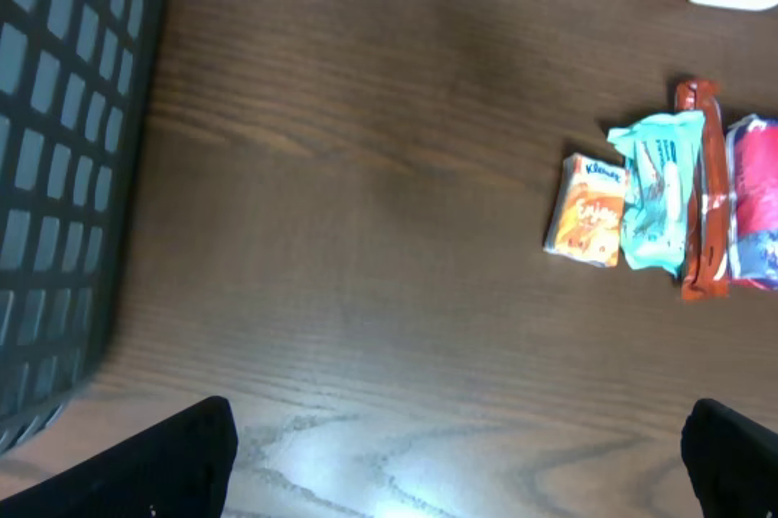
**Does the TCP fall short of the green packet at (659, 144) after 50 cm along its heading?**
No.

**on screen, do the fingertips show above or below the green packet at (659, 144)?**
Below.

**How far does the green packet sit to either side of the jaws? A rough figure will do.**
15 cm right.

